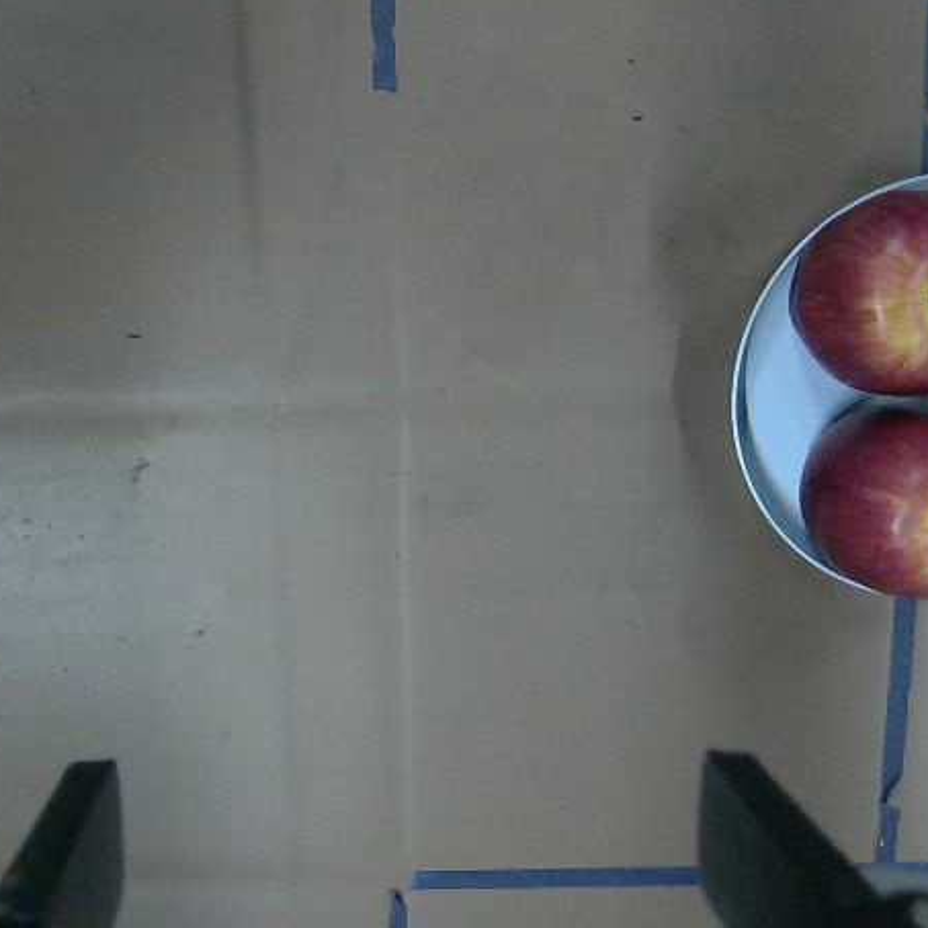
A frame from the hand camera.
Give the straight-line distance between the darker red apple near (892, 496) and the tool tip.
28.7 cm

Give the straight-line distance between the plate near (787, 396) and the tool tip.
32.0 cm

